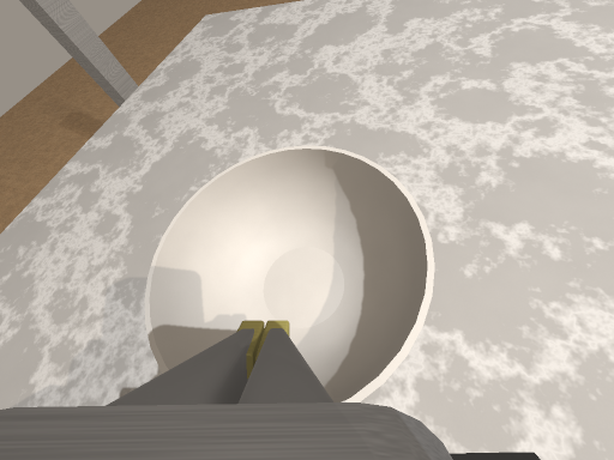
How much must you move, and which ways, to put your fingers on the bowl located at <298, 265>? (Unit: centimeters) 1.3 to the right, then 1.1 up, then 8.4 forward
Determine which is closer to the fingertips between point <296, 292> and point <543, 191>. point <296, 292>
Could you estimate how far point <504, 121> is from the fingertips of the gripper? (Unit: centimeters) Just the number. 27.1
